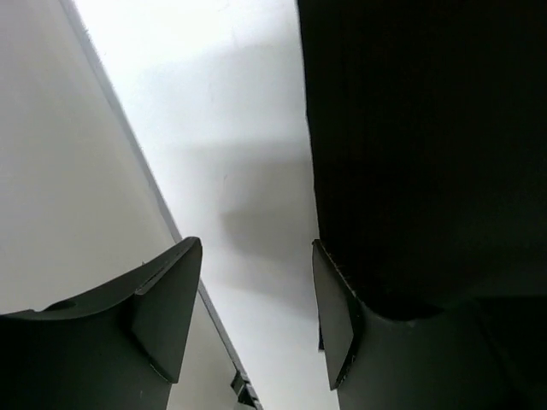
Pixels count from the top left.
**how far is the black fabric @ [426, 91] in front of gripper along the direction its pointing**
about 8 millimeters

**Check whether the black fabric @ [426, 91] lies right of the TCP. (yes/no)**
yes

